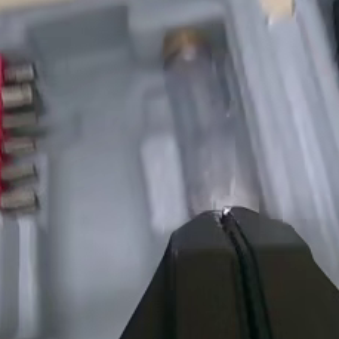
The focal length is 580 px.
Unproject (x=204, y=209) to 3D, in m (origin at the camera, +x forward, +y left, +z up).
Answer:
(0.131, -0.008, -0.009)

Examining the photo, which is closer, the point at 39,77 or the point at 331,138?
the point at 331,138

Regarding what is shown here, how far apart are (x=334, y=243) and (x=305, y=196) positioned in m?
0.01

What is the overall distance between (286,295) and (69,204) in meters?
0.08

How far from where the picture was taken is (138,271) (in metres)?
0.13

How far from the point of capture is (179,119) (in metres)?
0.14

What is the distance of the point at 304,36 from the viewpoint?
5.75 inches

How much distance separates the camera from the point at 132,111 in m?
0.15

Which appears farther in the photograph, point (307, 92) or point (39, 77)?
point (39, 77)

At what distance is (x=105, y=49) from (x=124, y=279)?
0.07 m

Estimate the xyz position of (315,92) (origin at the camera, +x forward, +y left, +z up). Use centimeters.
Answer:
(13.8, -3.5, 1.8)

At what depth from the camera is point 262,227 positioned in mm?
89

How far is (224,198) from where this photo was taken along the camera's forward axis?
0.429 ft

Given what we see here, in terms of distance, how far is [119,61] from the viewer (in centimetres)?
15.8

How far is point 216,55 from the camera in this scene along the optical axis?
0.15m

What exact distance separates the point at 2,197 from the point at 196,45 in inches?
2.45

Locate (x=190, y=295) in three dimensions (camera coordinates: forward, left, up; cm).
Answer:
(6.9, -0.2, -1.5)

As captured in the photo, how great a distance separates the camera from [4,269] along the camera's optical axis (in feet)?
0.41

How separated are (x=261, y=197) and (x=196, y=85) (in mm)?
36
